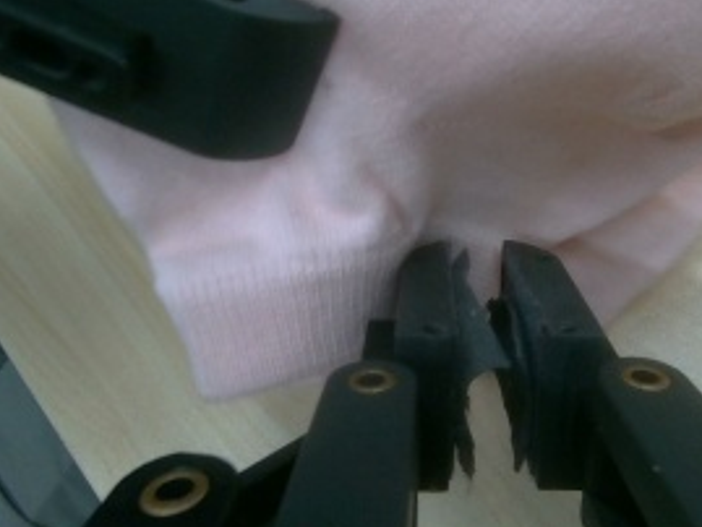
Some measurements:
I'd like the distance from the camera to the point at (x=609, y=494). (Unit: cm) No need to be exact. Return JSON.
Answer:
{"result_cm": 6}
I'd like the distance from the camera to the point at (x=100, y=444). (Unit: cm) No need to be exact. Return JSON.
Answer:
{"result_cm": 17}
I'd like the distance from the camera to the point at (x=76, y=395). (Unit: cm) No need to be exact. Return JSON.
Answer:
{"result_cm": 18}
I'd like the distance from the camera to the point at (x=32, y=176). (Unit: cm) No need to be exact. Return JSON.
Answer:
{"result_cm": 23}
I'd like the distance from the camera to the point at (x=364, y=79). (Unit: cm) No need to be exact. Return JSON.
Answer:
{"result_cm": 9}
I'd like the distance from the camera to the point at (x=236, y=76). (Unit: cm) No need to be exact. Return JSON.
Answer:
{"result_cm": 7}
